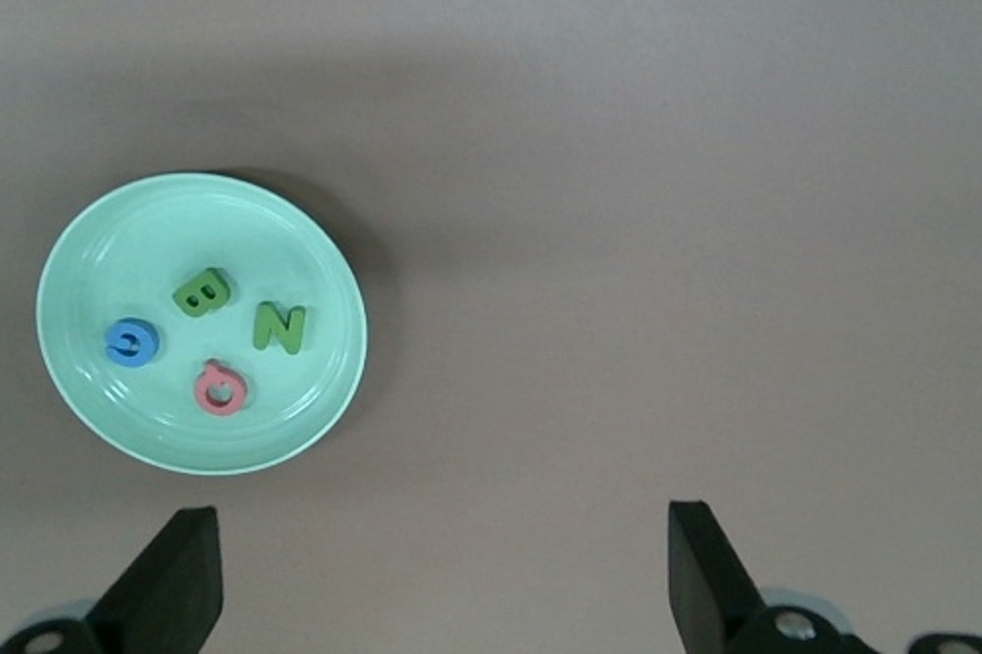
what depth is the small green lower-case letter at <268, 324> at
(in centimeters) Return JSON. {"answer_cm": 48.2}
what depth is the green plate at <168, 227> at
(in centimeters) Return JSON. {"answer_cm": 46.8}
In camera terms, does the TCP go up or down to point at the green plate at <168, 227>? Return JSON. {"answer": "up"}
